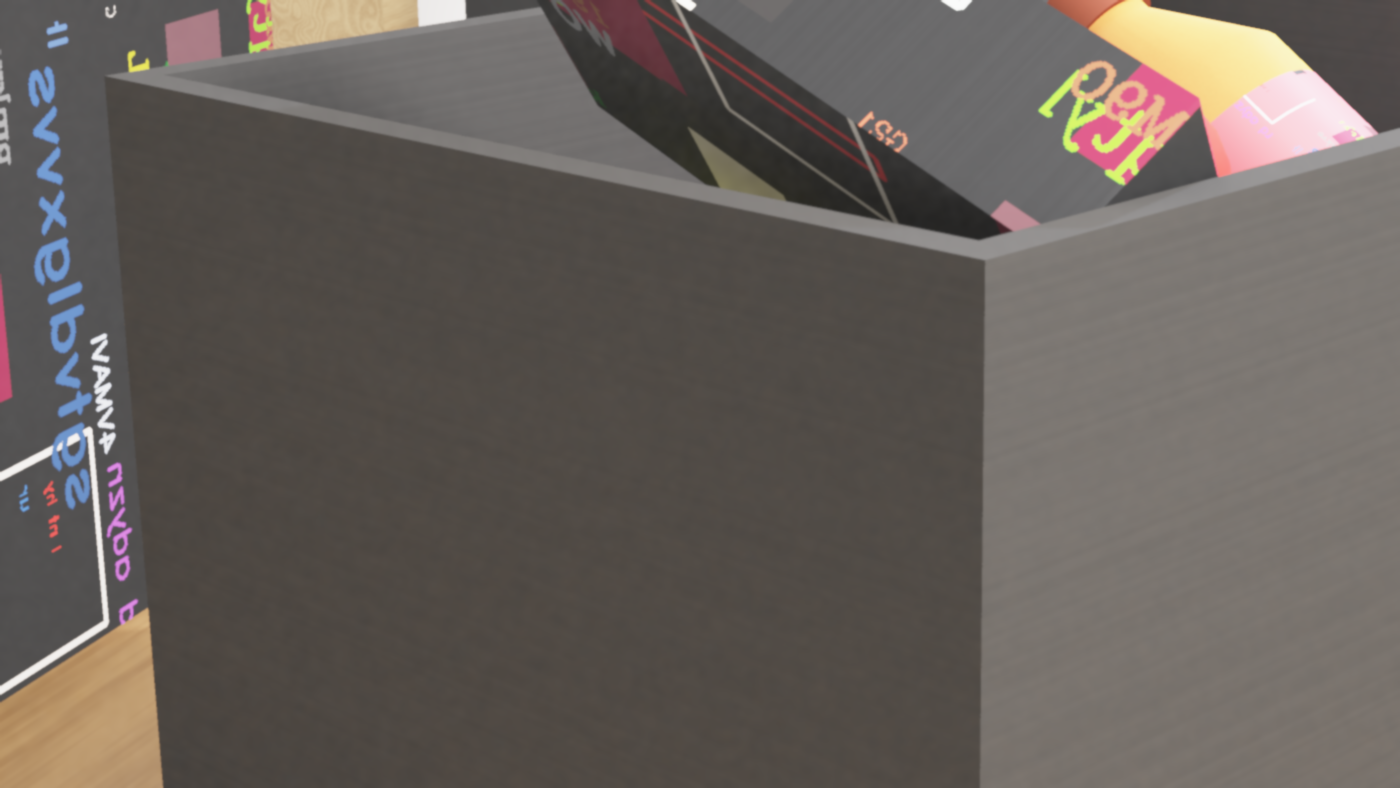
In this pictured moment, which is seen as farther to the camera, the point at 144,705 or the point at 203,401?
the point at 144,705

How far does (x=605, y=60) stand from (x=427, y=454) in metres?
0.100

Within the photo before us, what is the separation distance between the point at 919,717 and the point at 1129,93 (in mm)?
115

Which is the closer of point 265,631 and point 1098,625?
point 1098,625

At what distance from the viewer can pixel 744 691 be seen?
0.507 m

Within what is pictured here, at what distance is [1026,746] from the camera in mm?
475

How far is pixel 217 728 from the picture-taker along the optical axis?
648 millimetres

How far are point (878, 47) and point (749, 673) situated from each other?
0.384 feet

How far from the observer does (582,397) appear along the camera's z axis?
52.3 cm

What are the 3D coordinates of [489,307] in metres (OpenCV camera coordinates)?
(-0.041, -0.017, 0.538)

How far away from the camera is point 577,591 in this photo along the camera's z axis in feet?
1.763

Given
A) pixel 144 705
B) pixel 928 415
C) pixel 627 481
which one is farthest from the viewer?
pixel 144 705

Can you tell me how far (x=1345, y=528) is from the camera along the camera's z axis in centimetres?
53.4

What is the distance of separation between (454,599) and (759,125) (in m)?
0.115

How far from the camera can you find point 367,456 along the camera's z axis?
57.9 cm

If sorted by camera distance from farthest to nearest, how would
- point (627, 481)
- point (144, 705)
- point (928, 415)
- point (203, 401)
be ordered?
point (144, 705) → point (203, 401) → point (627, 481) → point (928, 415)

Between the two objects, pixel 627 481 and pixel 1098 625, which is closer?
pixel 1098 625

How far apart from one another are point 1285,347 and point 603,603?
13.7cm

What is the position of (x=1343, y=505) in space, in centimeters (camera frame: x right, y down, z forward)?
(12.4, 2.1, 53.2)

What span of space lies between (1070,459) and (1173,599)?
45mm

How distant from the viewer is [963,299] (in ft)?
1.467

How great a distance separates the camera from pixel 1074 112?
1.597 feet

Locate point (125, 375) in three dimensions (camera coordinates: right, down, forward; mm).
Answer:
(-296, -10, 1426)
